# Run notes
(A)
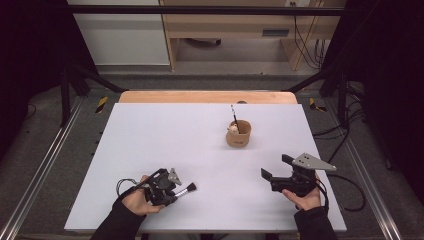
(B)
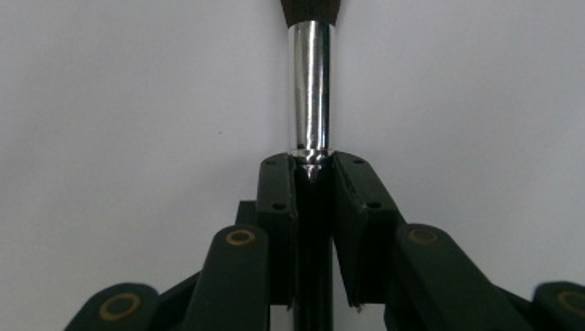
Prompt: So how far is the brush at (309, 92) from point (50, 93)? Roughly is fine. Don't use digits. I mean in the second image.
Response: nine centimetres

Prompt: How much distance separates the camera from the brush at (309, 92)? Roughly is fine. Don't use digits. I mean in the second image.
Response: nine centimetres

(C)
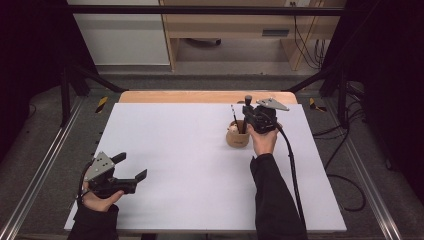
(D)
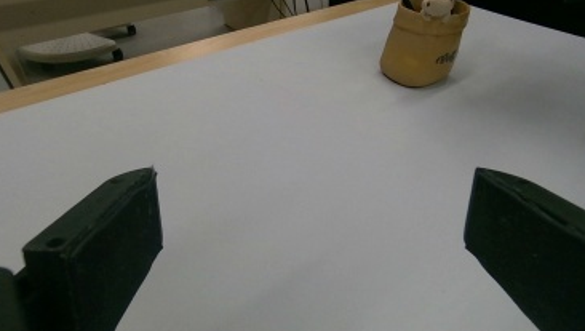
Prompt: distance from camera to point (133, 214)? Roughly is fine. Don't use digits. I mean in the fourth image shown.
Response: eight centimetres

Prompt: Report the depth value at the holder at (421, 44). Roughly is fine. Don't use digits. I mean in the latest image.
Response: thirty-six centimetres

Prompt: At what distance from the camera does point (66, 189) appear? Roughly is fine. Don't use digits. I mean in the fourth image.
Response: twenty-six centimetres

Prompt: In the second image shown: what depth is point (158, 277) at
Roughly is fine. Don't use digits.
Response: eleven centimetres

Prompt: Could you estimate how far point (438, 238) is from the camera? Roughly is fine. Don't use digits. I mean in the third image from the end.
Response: seven centimetres

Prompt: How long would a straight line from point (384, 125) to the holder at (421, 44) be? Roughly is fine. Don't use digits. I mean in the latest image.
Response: ten centimetres

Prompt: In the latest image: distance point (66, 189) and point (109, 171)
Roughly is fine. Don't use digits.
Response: three centimetres

